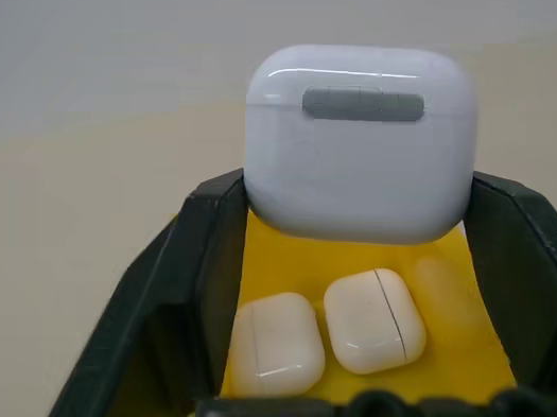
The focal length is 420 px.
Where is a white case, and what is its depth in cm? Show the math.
Location: (362, 133)
Edge pixels: (246, 137), (475, 150)
Size in pixels = √((475 − 246)² + (150 − 137)²) = 229 px
Physical size ≈ 4.7 cm
Distance = focal length × physical size ÷ size in pixels = 420 × 4.7 ÷ 229 = 8.6 cm
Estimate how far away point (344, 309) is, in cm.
20.3
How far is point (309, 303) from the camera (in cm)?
21.3
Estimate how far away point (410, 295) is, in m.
0.20
